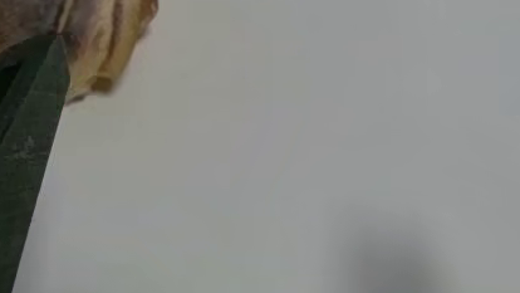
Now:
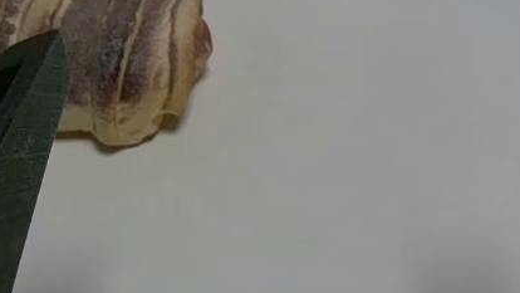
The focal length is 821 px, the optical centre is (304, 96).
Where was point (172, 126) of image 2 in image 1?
[106, 88]
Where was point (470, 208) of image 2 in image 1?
[408, 215]
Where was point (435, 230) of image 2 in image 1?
[371, 235]
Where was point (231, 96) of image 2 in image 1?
[172, 62]
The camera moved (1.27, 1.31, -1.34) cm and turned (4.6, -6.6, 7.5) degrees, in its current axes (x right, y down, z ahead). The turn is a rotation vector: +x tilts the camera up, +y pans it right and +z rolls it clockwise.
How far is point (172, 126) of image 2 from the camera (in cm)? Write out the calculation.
Match in image 1: (106, 88)
Lens distortion: small
Corrected for the turn = (106, 88) rotated by (-4.6, 6.6, -7.5) degrees = (208, 173)
Disparity in y = 173 − 126 = 47 px
Pixels from centre = 173 − 96 = 77 px
Depth = (focal length × move down − pixels from centre × move ahead) / disparity = (821 × 1.31 − 77 × (-1.34)) / 47 = (1075.51 − (-103.18)) / 47 = 1178.69 / 47 = 25.1 cm
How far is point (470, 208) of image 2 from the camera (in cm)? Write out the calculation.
Match in image 1: (408, 215)
Lens distortion: small
Corrected for the turn = (408, 215) rotated by (-4.6, 6.6, -7.5) degrees = (528, 265)
Disparity in x = 528 − 470 = 58 px
Pixels from centre = 528 − 304 = 224 px
Depth = (focal length × move right − pixels from centre × move ahead) / disparity = (821 × 1.27 − 224 × (-1.34)) / 58 = (1042.67 − (-300.16)) / 58 = 1342.83 / 58 = 23.2 cm
